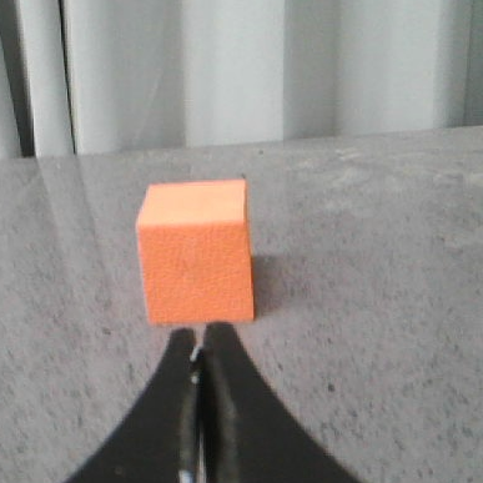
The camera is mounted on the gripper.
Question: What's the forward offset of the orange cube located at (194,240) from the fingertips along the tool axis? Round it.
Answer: 19 cm

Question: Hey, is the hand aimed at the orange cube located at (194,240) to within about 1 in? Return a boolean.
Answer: False

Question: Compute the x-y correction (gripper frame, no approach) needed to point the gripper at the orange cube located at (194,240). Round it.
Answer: Left 1 cm, down 6 cm

